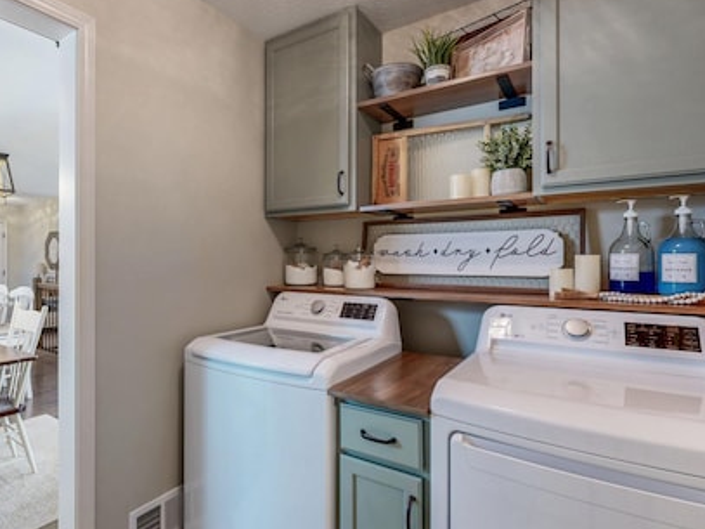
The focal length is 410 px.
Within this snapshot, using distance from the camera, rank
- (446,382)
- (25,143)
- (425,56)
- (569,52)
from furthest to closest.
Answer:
(25,143) → (425,56) → (569,52) → (446,382)

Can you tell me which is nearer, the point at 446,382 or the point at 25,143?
the point at 446,382

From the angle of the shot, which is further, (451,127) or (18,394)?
(18,394)

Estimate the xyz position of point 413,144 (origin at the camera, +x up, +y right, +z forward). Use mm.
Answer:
(537, 251, 1902)

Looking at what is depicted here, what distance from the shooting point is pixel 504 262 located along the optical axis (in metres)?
1.79

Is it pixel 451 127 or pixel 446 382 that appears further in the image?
pixel 451 127

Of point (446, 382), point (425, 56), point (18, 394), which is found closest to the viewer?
point (446, 382)

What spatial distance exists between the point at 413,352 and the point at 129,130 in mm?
1444

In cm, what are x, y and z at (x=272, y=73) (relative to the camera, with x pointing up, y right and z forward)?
(92, -40, 193)

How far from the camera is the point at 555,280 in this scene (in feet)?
5.19

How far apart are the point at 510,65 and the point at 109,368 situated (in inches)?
68.5

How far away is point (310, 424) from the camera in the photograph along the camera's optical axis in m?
1.24

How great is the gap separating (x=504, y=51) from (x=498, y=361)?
1.10 m

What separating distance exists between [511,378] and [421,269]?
796 millimetres

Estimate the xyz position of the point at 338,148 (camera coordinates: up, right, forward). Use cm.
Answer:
(50, -8, 178)

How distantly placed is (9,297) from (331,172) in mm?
4878

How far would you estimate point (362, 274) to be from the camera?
1.90m

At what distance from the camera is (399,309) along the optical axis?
1.98 meters

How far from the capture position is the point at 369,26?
188cm

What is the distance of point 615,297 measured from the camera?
4.74 feet

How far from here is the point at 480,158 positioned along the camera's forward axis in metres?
1.77

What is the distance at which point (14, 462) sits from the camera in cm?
223

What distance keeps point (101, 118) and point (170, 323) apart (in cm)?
77
